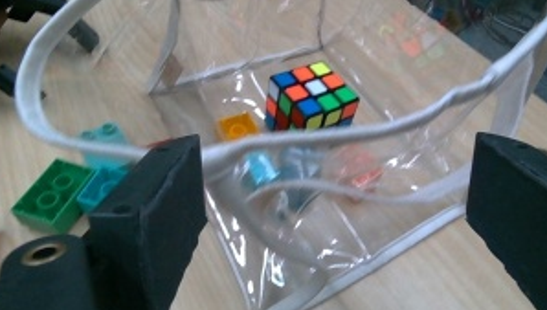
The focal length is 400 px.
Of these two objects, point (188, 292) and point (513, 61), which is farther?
point (188, 292)

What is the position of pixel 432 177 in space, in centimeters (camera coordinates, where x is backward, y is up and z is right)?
(-35.1, -2.0, 14.3)

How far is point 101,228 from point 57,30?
0.536 ft

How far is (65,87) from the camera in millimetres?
389

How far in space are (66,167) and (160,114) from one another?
95 mm

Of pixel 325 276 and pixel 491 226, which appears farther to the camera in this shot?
pixel 325 276

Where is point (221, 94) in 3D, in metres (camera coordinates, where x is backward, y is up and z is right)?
(-0.395, 0.060, -0.051)

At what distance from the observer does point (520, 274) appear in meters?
0.08

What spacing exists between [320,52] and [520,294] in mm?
303

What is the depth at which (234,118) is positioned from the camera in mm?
349

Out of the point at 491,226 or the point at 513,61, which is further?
the point at 513,61

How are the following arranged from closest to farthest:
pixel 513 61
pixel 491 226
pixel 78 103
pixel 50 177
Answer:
1. pixel 491 226
2. pixel 513 61
3. pixel 50 177
4. pixel 78 103

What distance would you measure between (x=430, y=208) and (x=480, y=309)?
0.08m

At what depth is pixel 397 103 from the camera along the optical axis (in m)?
0.41

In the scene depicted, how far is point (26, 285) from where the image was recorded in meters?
0.06

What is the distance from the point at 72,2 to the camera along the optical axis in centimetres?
19.4

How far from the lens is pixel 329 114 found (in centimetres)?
31.7

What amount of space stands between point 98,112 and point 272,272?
8.48 inches

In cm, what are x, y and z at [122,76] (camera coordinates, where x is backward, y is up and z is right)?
(-40.3, 7.9, -14.9)

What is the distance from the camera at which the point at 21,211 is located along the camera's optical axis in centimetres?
28.3

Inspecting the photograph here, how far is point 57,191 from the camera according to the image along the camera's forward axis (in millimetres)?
294

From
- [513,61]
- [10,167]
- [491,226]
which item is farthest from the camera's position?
[10,167]

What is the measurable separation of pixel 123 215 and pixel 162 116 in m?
0.32
